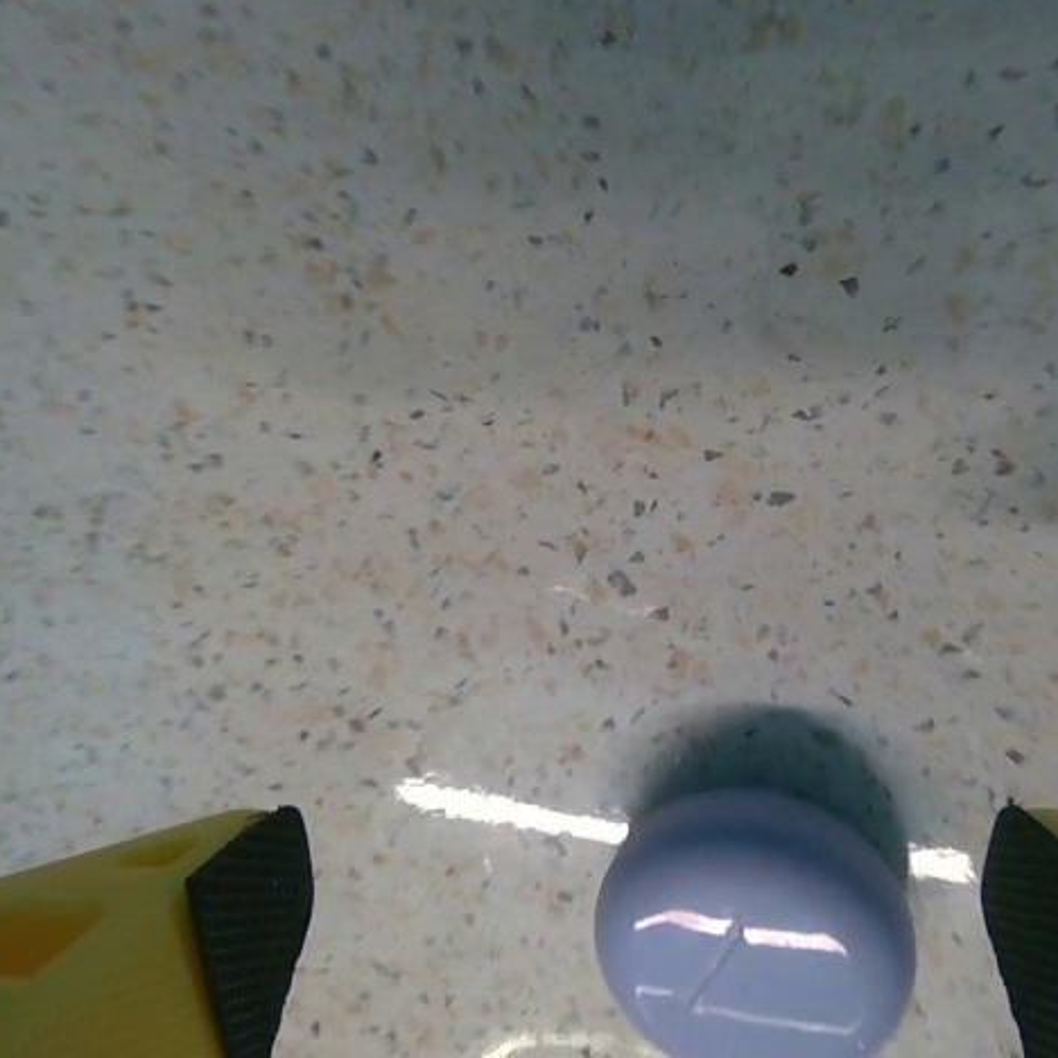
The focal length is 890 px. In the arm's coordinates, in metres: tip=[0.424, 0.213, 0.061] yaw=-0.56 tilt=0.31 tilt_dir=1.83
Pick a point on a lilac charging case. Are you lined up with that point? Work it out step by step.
Lilac charging case: at (756, 934)
Going straight down, the gripper lands at: (711, 667)
Offset right in the picture ≈ 0.010 m
Offset up in the picture ≈ -0.034 m
Picture right, in the arm's axes = (cos(yaw), sin(yaw)) = (cos(-0.56), sin(-0.56)) = (0.847, -0.531)
Picture up, in the arm's axes = (-sin(yaw), cos(yaw)) = (0.531, 0.847)
Move = offset right × picture right + offset up × picture up = 0.010 × (0.847, -0.531) + (-0.034) × (0.531, 0.847) = (-0.010, -0.034) m
New position = tip + move = (0.424, 0.213) + (-0.010, -0.034) = (0.414, 0.179) m
Distance to move = √((-0.010)² + (-0.034)²) = 0.035 m
Lined up (within 0.02 m)? 0.035 ≥ 0.02, so no
